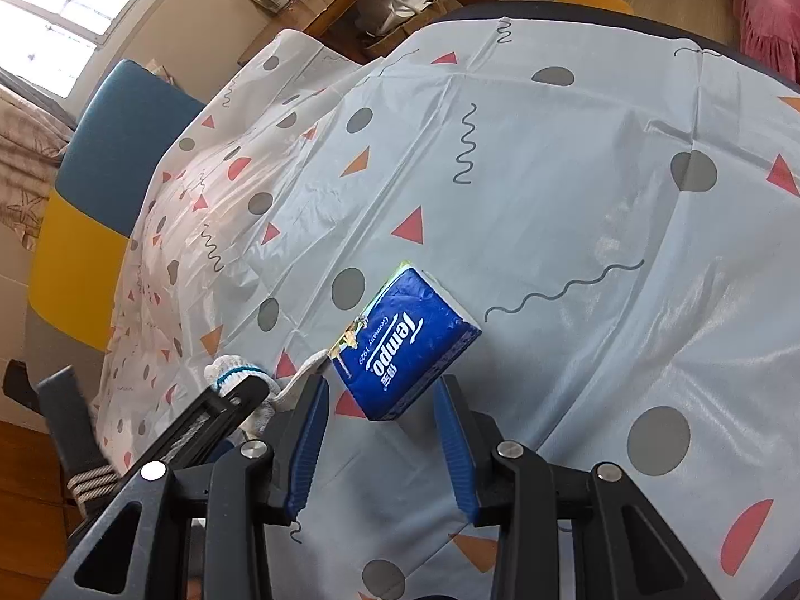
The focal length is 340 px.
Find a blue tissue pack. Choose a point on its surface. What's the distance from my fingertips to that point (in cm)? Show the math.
Where the fingertips would meet: at (383, 385), depth ≈ 12.9 cm
Blue tissue pack: at (408, 342), depth ≈ 16.7 cm
Forward = object depth − fingertip depth = 16.7 − 12.9 = 3.8 cm
Right of the fingertips ≈ 1.2 cm
Down from the fingertips ≈ -1.1 cm
Distance = √(forward² + right² + down²) = √(3.8² + 1.2² + (-1.1)²) = 4.1 cm
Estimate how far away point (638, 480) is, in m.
0.100
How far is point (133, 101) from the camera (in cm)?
56.3
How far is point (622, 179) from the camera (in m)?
0.143
